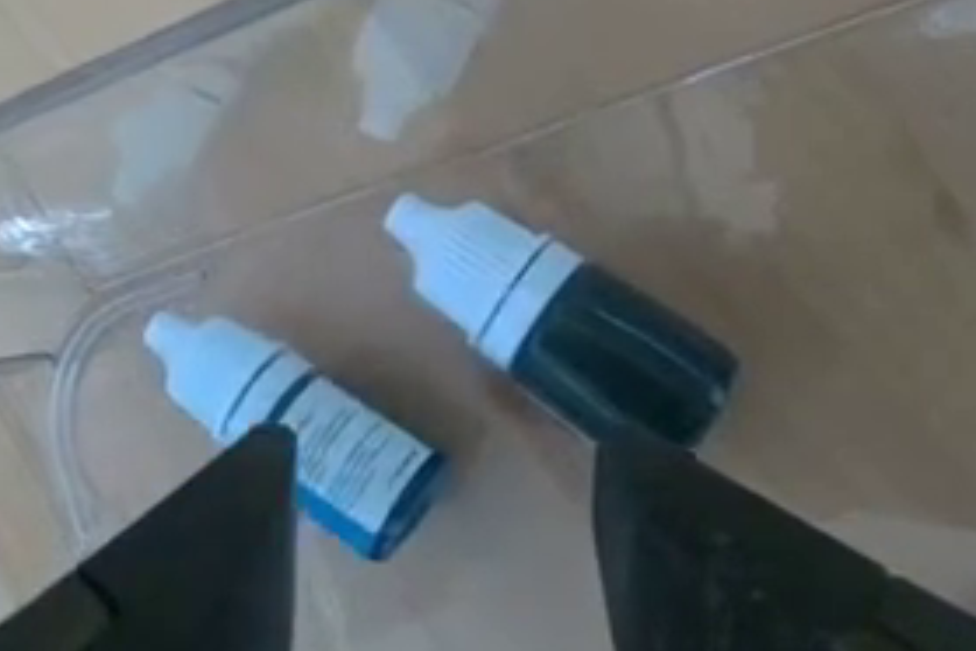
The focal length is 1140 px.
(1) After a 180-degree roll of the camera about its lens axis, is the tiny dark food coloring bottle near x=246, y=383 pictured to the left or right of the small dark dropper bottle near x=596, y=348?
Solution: right
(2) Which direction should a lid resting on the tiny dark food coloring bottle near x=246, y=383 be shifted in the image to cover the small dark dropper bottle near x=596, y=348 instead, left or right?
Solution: right
